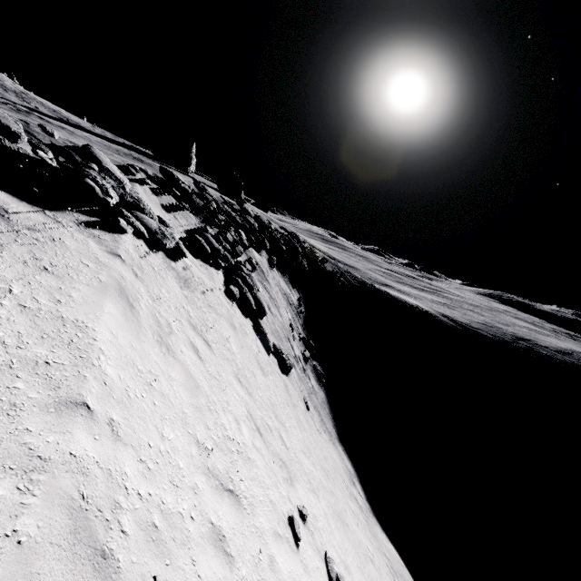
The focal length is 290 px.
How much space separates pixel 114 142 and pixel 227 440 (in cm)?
5025

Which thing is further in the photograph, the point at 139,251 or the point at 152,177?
the point at 152,177

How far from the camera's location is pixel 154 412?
468 centimetres

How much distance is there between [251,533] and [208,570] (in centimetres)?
169

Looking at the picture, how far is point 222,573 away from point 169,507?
132cm

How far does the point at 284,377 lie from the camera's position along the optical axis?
15516 mm

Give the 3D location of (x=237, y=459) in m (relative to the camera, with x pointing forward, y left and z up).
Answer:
(6.42, 1.17, -3.74)

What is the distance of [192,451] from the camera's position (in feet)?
16.6

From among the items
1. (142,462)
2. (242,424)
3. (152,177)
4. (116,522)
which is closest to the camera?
(116,522)

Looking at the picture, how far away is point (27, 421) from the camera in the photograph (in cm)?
294

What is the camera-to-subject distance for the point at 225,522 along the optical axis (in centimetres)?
483

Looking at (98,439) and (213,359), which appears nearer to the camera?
(98,439)

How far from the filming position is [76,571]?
2.45 metres

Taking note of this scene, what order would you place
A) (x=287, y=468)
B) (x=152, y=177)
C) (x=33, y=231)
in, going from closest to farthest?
(x=33, y=231)
(x=287, y=468)
(x=152, y=177)

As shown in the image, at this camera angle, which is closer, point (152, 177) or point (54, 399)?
point (54, 399)

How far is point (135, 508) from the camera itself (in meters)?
3.33

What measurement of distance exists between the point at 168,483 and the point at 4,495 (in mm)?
2037

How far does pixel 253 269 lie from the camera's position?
2067 cm

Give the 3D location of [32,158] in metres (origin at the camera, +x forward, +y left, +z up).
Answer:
(7.84, 6.97, 3.56)

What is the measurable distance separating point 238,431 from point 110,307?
4294mm

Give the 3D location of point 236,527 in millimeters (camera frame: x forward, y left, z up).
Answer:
(5035, 936, -4115)

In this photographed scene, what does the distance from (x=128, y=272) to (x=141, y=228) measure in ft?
8.24

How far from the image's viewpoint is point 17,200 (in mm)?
5750
